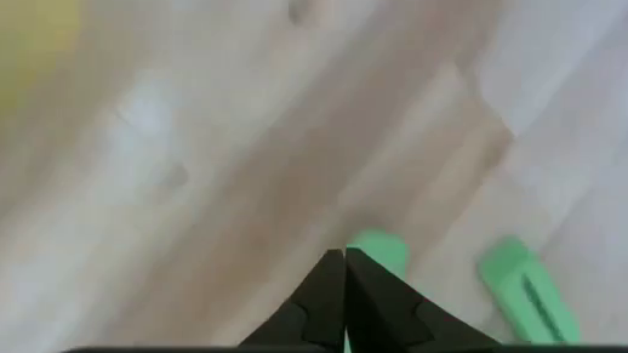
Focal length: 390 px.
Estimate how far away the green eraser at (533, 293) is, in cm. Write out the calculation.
True size ~ 2.5 cm
Opposite edges: (504, 312), (552, 282)
Apparent size = sqrt((552 - 504)**2 + (312 - 282)**2) = 57 px
Distance = focal length * true size / apparent size = 390 * 2.5 / 57 = 17.1 cm
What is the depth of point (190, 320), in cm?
14.5
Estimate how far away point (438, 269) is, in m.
0.165
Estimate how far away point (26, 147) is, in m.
0.128
